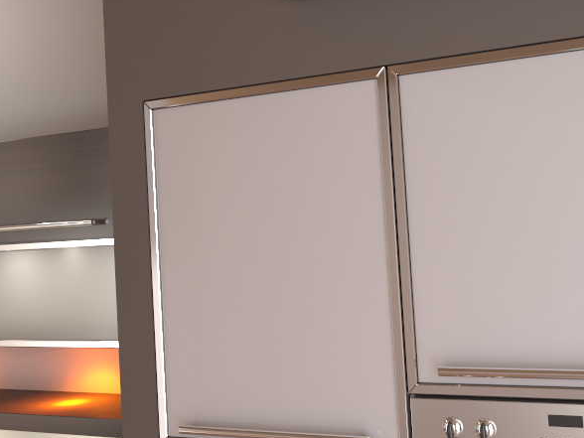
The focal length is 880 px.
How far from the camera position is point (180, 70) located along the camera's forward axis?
6.35 ft

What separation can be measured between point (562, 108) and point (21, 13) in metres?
2.10

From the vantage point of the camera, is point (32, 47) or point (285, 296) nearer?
point (285, 296)

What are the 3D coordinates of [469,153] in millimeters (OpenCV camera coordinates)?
(329, -122, 1616)

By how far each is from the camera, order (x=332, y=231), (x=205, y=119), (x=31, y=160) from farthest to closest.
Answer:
(x=31, y=160) > (x=205, y=119) > (x=332, y=231)

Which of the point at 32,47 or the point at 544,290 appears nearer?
the point at 544,290

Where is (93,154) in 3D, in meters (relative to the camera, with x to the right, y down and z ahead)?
(-0.54, -0.18, 2.44)

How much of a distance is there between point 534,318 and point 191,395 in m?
0.78

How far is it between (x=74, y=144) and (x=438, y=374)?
1.31 meters

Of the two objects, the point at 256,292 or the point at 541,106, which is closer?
the point at 541,106

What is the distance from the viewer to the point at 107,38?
6.68 feet

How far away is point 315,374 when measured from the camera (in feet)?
5.88

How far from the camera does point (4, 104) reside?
10.0ft

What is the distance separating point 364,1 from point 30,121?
1.64 meters

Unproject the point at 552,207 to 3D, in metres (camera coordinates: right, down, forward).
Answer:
(0.46, -0.02, 1.54)

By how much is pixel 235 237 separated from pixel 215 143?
209 millimetres

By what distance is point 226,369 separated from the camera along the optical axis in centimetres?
190

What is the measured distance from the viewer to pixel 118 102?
202cm

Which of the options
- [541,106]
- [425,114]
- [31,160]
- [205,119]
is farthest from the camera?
[31,160]

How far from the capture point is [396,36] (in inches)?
66.0

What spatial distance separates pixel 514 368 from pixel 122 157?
0.99 metres

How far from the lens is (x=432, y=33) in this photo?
5.37ft

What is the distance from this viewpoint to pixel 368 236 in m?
1.73
